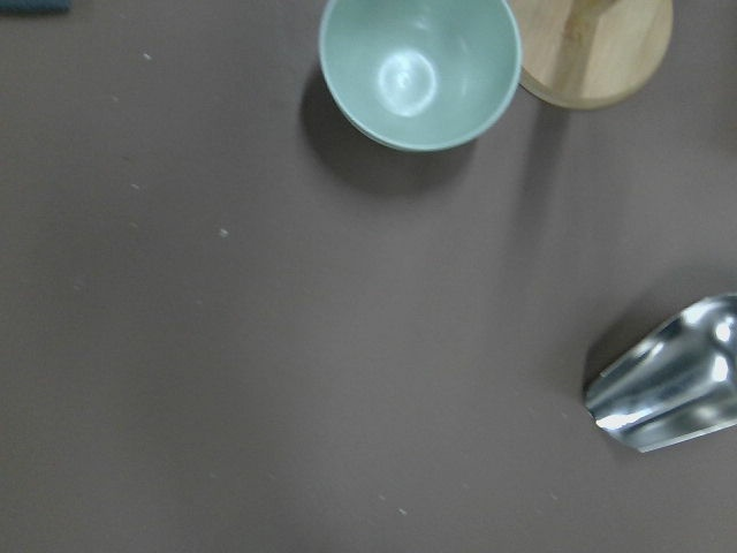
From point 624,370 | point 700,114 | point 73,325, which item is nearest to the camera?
point 73,325

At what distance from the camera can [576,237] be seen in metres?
0.41

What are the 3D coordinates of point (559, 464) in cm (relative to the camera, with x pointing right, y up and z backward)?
(14.6, -14.6, -41.0)

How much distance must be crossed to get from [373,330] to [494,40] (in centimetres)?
22.0

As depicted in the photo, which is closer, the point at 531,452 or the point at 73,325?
the point at 73,325

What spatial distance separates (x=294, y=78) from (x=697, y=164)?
0.33 m

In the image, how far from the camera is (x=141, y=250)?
37.4cm

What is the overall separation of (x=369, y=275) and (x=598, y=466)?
0.23 metres

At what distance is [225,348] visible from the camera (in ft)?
1.25

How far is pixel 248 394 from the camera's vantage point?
0.38m

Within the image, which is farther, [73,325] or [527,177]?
[527,177]

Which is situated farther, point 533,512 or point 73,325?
point 533,512

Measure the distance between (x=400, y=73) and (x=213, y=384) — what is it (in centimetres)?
26.3

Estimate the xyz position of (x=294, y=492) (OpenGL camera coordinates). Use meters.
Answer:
(-0.055, -0.157, -0.384)

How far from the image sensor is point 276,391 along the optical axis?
1.261ft

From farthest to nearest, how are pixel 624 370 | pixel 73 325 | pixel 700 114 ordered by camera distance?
1. pixel 700 114
2. pixel 624 370
3. pixel 73 325

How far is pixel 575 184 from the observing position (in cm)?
41.6

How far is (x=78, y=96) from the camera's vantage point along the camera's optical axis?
1.214ft

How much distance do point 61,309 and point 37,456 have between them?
10.2 centimetres

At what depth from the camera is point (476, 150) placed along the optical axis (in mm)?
406

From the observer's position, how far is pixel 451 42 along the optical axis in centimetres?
38.7

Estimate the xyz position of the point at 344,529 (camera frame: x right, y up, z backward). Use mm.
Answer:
(-18, -186, -389)

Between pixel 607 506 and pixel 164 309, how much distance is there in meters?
0.37
